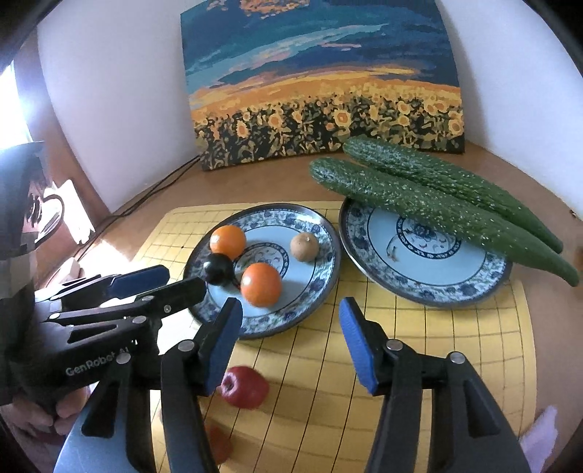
<question>Could you work out the distance between the dark plum located at (x=218, y=268) and the small tan fruit located at (x=304, y=246) in millimeters? Digits only.</question>
<answer>74</answer>
<question>Jaw opening for the small tan fruit located at (x=304, y=246) in millimeters? Digits only.</question>
<answer>24</answer>
<question>At what distance from the camera does the dark plum located at (x=218, y=268) appear in millimeters? Digits only.</question>
<answer>178</answer>
<question>What depth would a depth sensor at the camera report for the small tan fruit located at (x=304, y=246) in millimeters? Digits only.</question>
<answer>178</answer>
